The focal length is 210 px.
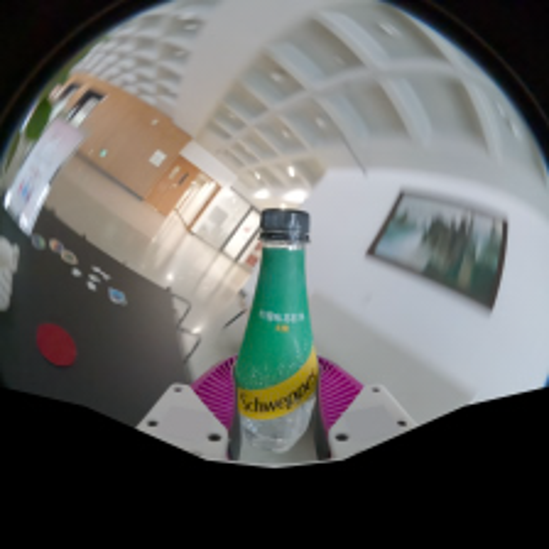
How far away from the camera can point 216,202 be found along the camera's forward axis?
639.6 centimetres

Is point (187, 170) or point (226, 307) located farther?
point (187, 170)

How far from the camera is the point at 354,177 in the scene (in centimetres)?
322.7

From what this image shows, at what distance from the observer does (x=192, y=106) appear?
12.373ft

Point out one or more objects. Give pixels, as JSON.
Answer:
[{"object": "dark chair", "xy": [62, 283]}, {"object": "green bottle", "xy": [280, 332]}]

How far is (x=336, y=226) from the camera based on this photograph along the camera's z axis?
115.22 inches

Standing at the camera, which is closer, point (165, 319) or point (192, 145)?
point (165, 319)

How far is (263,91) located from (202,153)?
4.102 metres

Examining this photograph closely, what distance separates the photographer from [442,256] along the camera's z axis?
1609 mm

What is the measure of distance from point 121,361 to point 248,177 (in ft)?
24.110

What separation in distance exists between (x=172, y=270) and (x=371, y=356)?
8.827 ft

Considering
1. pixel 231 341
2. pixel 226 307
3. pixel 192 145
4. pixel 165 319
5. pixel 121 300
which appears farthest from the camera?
pixel 192 145

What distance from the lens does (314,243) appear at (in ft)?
10.081

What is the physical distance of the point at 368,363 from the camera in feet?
4.805

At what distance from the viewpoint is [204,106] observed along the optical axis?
3591mm

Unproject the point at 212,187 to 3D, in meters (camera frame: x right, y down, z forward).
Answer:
(-2.082, -2.871, 6.520)

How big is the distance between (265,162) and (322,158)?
2127mm

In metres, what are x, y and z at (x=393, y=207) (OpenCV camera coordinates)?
(1.529, -0.860, 2.364)
